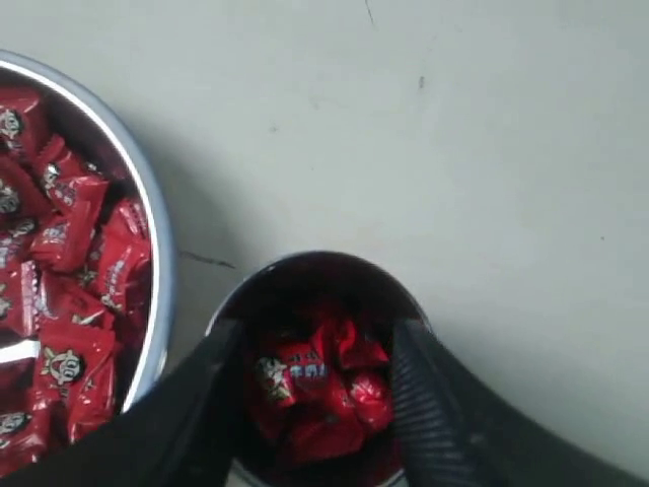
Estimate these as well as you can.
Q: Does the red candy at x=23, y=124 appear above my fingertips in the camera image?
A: yes
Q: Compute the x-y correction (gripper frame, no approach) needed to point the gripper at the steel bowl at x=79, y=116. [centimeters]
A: left by 10 cm, up by 4 cm
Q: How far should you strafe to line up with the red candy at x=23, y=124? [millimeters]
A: left by 127 mm
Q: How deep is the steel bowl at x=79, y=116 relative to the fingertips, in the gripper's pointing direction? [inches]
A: about 4 in
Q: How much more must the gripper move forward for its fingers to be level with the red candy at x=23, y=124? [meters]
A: about 0.12 m
